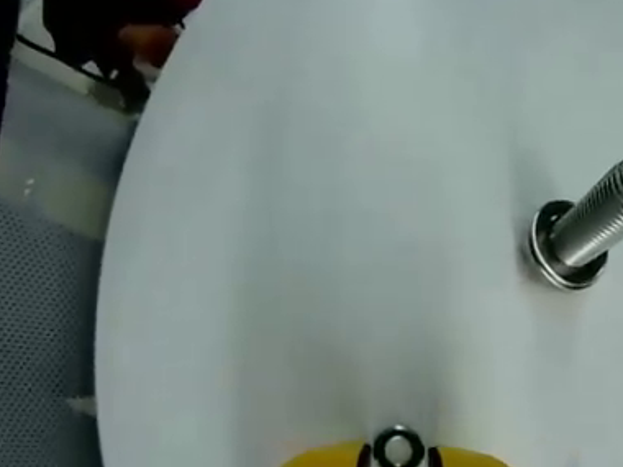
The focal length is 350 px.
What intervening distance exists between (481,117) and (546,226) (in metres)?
0.073

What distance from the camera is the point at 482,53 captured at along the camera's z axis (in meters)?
0.175

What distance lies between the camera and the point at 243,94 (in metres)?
0.194

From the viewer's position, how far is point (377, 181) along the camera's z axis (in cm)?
15.1

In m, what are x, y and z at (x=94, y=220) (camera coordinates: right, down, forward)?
(-0.138, -0.015, 0.189)

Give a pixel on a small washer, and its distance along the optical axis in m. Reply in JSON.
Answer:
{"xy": [399, 449], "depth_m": 0.105}

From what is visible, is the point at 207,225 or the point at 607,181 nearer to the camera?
the point at 607,181

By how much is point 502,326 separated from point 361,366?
57mm

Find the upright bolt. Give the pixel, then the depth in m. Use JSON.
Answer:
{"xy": [599, 222], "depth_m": 0.078}

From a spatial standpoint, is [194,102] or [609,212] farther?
[194,102]

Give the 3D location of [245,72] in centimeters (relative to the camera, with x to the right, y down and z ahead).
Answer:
(-4.6, -10.2, 20.3)

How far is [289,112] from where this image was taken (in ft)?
0.586

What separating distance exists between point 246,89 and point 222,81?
24mm

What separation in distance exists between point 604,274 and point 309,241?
0.431 feet

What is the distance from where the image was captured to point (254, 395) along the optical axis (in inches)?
4.95

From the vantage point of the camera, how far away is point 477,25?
0.617ft

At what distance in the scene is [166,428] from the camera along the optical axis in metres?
0.128

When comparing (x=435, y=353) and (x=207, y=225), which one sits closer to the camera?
(x=435, y=353)

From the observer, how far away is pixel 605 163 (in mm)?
132
